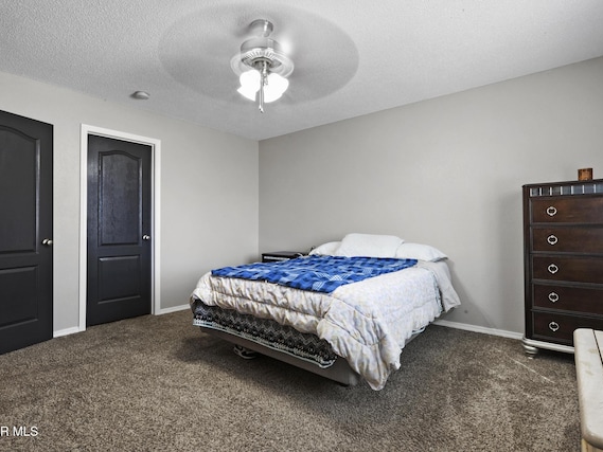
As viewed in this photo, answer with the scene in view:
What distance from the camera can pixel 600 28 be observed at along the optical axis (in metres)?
2.34

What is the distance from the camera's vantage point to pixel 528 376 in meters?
2.28

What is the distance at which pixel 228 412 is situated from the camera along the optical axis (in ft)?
6.14

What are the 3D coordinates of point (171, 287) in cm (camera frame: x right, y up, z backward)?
(-166, -78, -422)

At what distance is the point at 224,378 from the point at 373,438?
1.10 m

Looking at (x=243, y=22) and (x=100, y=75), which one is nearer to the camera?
(x=243, y=22)

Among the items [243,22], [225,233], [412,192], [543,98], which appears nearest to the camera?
[243,22]

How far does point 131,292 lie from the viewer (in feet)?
12.7

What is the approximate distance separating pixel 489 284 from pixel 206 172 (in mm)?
3707

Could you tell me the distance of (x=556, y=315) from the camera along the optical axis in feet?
8.18

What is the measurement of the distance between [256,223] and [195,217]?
112cm

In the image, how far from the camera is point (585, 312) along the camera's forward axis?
7.79ft

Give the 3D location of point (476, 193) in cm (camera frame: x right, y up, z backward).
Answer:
(176, 33, -332)

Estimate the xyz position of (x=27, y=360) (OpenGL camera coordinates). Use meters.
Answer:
(-2.17, -1.06, -2.62)

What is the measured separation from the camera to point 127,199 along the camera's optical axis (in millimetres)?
3852

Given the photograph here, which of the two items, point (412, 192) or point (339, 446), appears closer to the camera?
point (339, 446)

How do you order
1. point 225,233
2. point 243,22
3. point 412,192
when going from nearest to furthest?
1. point 243,22
2. point 412,192
3. point 225,233

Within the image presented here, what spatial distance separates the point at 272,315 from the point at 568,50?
3094 mm

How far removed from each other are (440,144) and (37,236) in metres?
4.08

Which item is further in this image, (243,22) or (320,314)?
(243,22)

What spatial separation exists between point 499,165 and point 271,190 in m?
3.09

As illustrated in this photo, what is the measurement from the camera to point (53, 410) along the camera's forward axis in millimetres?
1895

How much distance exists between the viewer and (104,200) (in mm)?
3664
